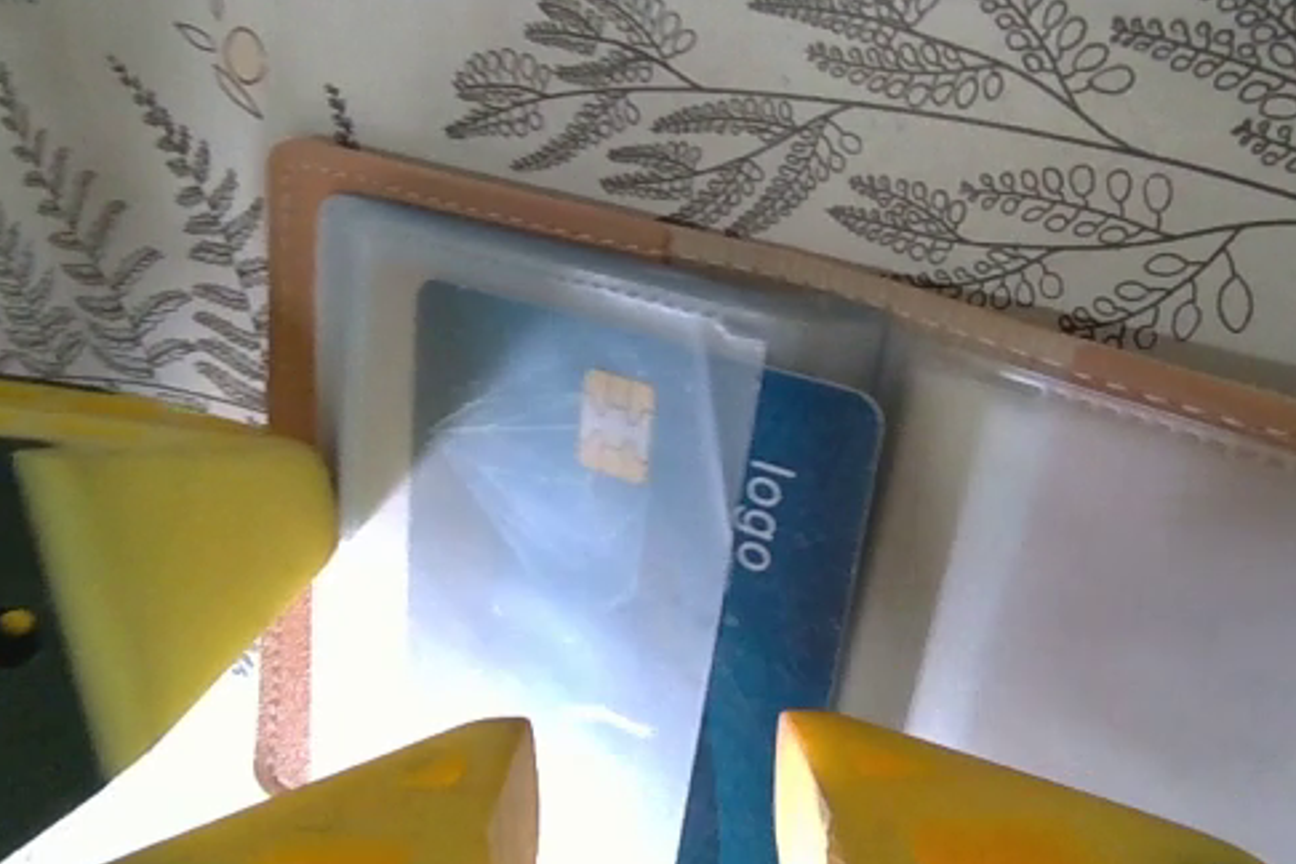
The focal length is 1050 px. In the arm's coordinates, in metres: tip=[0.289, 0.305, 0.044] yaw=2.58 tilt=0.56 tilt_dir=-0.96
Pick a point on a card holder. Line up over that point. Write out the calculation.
Card holder: pixel (1185, 596)
Going straight down, the gripper lands at: (734, 685)
Error right in the picture ≈ 0.040 m
Error up in the picture ≈ 0.015 m
Picture right, in the arm's axes = (cos(yaw), sin(yaw)) = (cos(2.58), sin(2.58)) = (-0.846, 0.533)
Picture up, in the arm's axes = (-sin(yaw), cos(yaw)) = (-0.533, -0.846)
Move = error right · picture right + error up · picture up = 0.040 · (-0.846, 0.533) + 0.015 · (-0.533, -0.846) = (-0.042, 0.009) m
New position = tip + move = (0.289, 0.305) + (-0.042, 0.009) = (0.247, 0.314) m
Length of the move = √((-0.042)² + 0.009²) = 0.043 m
Lined up before the move (within 0.02 m)? 0.043 ≥ 0.02, so no
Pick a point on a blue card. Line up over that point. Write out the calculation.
Blue card: pixel (801, 518)
Going straight down, the gripper lands at: (734, 685)
Error right in the picture ≈ 0.007 m
Error up in the picture ≈ 0.020 m
Picture right, in the arm's axes = (cos(yaw), sin(yaw)) = (cos(2.58), sin(2.58)) = (-0.846, 0.533)
Picture up, in the arm's axes = (-sin(yaw), cos(yaw)) = (-0.533, -0.846)
Move = error right · picture right + error up · picture up = 0.007 · (-0.846, 0.533) + 0.020 · (-0.533, -0.846) = (-0.017, -0.013) m
New position = tip + move = (0.289, 0.305) + (-0.017, -0.013) = (0.272, 0.292) m
Length of the move = √((-0.017)² + (-0.013)²) = 0.021 m
Lined up before the move (within 0.02 m)? 0.021 ≥ 0.02, so no
